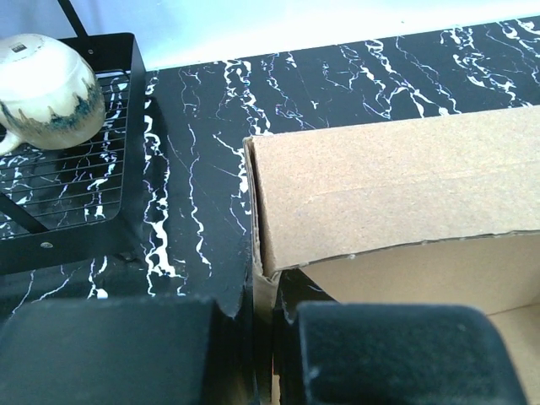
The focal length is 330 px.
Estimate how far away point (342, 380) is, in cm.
2.9
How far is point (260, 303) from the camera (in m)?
0.080
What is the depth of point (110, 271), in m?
0.293
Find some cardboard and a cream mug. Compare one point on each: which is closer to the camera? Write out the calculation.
Cardboard: at (409, 210), depth: about 9.1 cm
Cream mug: at (51, 96), depth: about 29.9 cm
Depths: 9.1 < 29.9
Closer to the camera: cardboard
